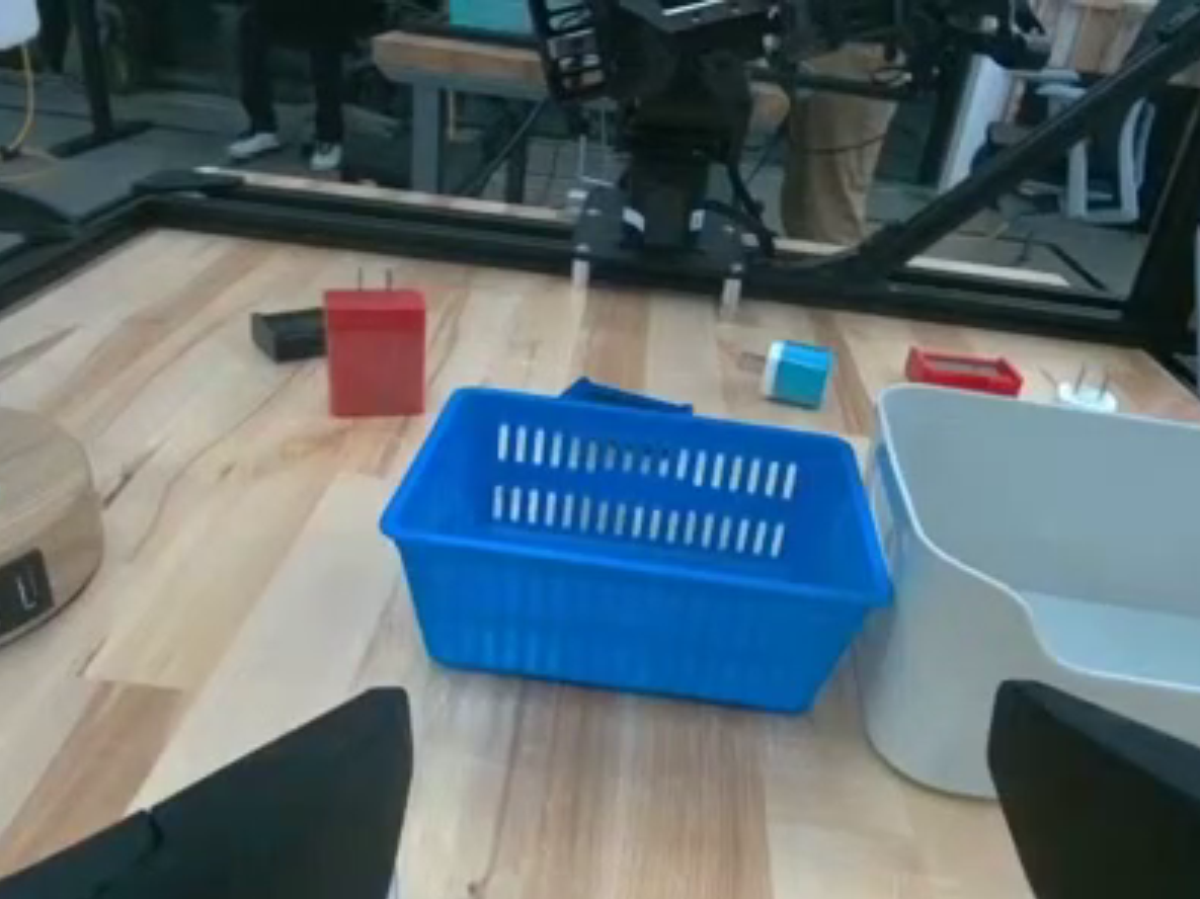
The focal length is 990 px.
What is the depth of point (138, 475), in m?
0.41
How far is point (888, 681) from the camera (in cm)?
30.1
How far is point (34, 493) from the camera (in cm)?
33.1
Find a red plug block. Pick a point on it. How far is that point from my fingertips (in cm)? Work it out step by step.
Where the fingertips would meet: at (718, 729), depth ≈ 11.0 cm
Red plug block: at (372, 320), depth ≈ 46.0 cm
Forward = object depth - fingertip depth = 46.0 - 11.0 = 35.0 cm
Right of the fingertips ≈ -12.9 cm
Down from the fingertips ≈ -13.0 cm
Total distance = √(forward² + right² + down²) = √(35.0² + (-12.9)² + (-13.0)²) = 39.5 cm
